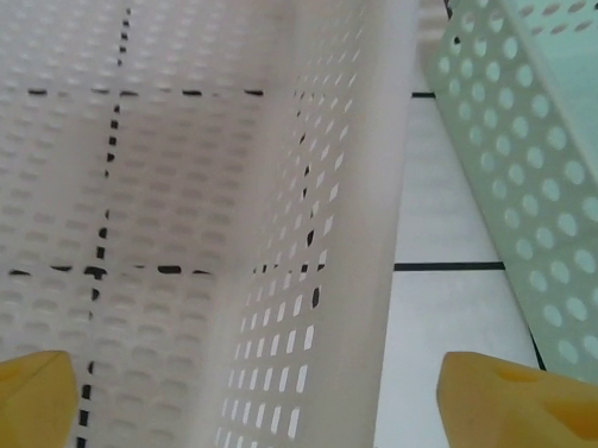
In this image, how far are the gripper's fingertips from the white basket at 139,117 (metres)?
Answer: 0.182 metres
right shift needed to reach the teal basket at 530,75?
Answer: yes
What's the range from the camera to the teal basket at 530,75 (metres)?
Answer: 0.183 metres
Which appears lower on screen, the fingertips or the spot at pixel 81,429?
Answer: the spot at pixel 81,429
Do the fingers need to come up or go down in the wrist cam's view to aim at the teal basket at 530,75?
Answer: up
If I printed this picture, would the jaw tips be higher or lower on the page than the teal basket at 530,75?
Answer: lower
